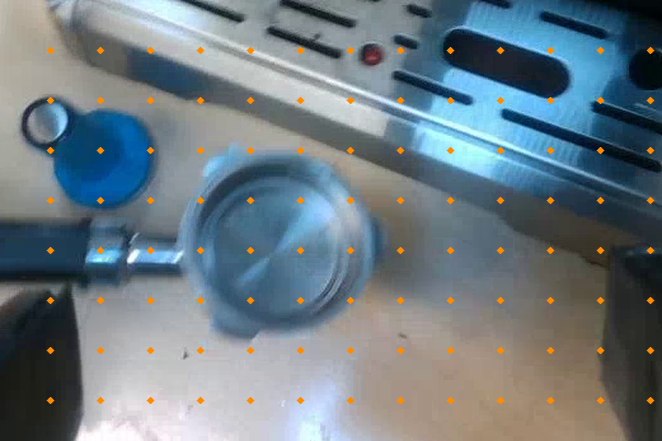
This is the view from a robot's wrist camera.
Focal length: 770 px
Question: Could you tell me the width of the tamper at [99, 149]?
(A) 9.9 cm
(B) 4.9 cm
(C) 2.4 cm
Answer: (B)

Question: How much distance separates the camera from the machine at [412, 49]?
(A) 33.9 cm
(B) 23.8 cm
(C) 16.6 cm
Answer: (A)

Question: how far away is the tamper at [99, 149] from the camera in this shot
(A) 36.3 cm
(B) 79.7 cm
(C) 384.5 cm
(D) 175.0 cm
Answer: (A)

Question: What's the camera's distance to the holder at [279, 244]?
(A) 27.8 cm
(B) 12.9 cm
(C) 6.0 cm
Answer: (A)

